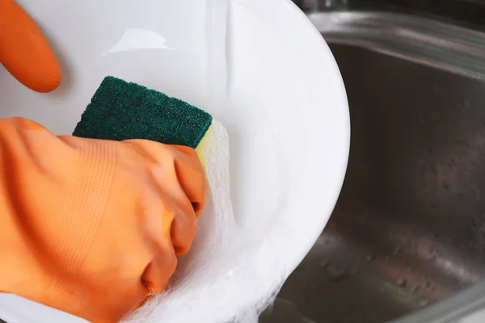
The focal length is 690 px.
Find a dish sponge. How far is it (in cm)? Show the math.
Pixel: (142, 116)
Edge pixels: (87, 108), (210, 127)
Size in pixels = √((210 − 87)² + (127 − 108)²) = 124 px
Real size ≈ 7.5 cm
Depth = focal length × real size ÷ size in pixels = 690 × 7.5 ÷ 124 = 41.7 cm
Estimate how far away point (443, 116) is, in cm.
52.2
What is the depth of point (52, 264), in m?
0.34
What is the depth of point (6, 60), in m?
0.41
